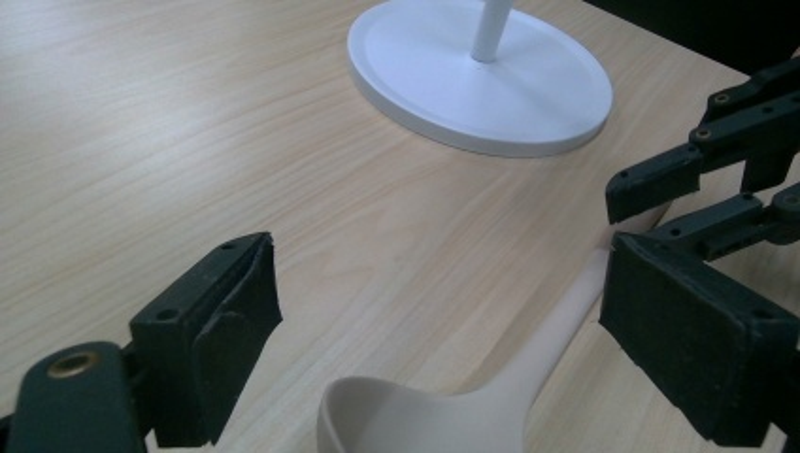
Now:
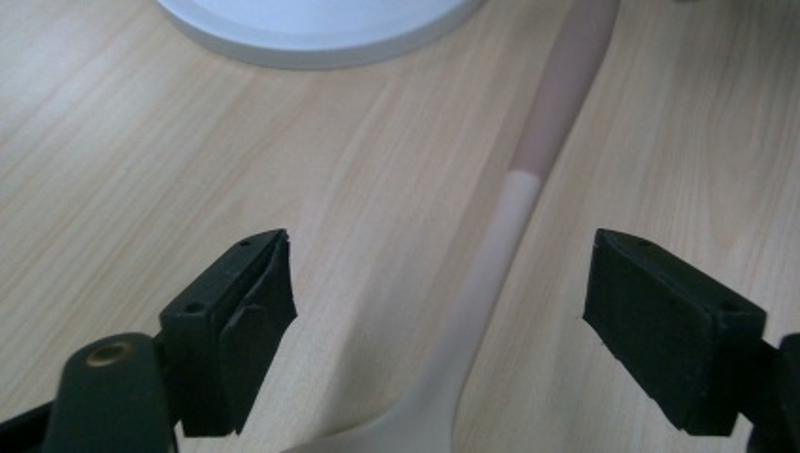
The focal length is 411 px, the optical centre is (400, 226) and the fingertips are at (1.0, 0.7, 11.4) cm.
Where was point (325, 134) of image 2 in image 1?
[454, 189]
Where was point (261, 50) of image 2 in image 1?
[422, 120]
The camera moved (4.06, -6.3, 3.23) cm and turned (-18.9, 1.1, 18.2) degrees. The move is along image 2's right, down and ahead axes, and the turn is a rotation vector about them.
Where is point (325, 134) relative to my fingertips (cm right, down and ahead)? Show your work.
Match in image 1: (454, 189)
Lens distortion: small
With the camera's turn undone = (454, 189) rotated by (18.9, -1.1, -18.2) degrees = (412, 29)
Disparity in y = 29 - 134 = -105 px
Pixels from centre = 29 - 226 = -197 px
Depth = (focal length * move down - pixels from centre * move ahead) / disparity = (411 * (-6.3) - (-197) * 3.23) / (-105) = (-2589.3 - (-636.31)) / (-105) = -1952.99 / (-105) = 18.6 cm
Right of the camera = (x - centre x) * depth / focal length = (325 - 400) * 18.6 / 411 = -3.4 cm
Down from the camera = (y - centre y) * depth / focal length = (134 - 226) * 18.6 / 411 = -4.2 cm
Offset = (right, down, depth) - fingertips = (-3.4, -4.2, 18.6) - (1.0, 0.7, 11.4) = (-4.4, -4.9, 7.2) cm
If I closed now, would that point be between the fingertips? no
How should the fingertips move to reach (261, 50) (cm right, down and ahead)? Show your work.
Match in image 1: (422, 120)
Lens distortion: small
With the camera's turn undone = (422, 120) rotated by (18.9, -1.1, -18.2) degrees = (354, -43)
Disparity in x = 354 - 261 = 93 px
Pixels from centre = 354 - 400 = -46 px
Depth = (focal length * move right - pixels from centre * move ahead) / disparity = (411 * 4.06 - (-46) * 3.23) / 93 = (1668.66 - (-148.58)) / 93 = 1817.24 / 93 = 19.5 cm
Right of the camera = (x - centre x) * depth / focal length = (261 - 400) * 19.5 / 411 = -6.6 cm
Down from the camera = (y - centre y) * depth / focal length = (50 - 226) * 19.5 / 411 = -8.4 cm
Offset = (right, down, depth) - fingertips = (-6.6, -8.4, 19.5) - (1.0, 0.7, 11.4) = (-7.6, -9.1, 8.1) cm
If I closed now, would that point be between the fingertips? no
